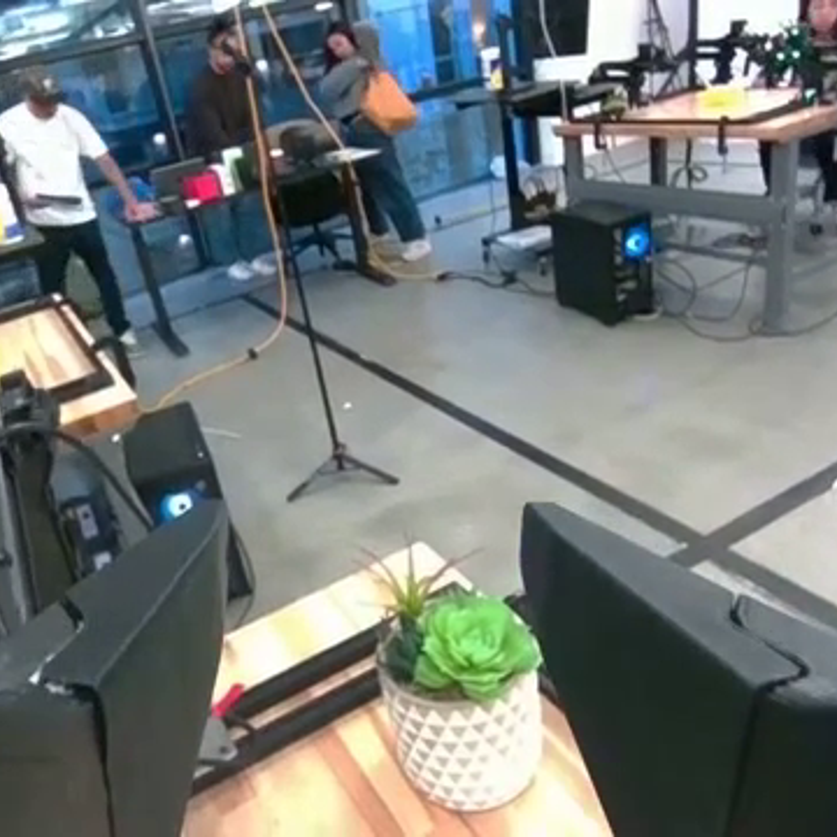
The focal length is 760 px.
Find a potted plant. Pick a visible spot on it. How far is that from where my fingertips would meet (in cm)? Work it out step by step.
Where the fingertips would meet: at (393, 541), depth ≈ 10.9 cm
Potted plant: at (459, 652), depth ≈ 59.6 cm
Forward = object depth - fingertip depth = 59.6 - 10.9 = 48.7 cm
Right of the fingertips ≈ 9.9 cm
Down from the fingertips ≈ 17.0 cm
Total distance = √(forward² + right² + down²) = √(48.7² + 9.9² + 17.0²) = 52.5 cm
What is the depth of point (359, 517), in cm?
265.3
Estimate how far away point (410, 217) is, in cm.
495.2
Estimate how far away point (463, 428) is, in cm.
305.8
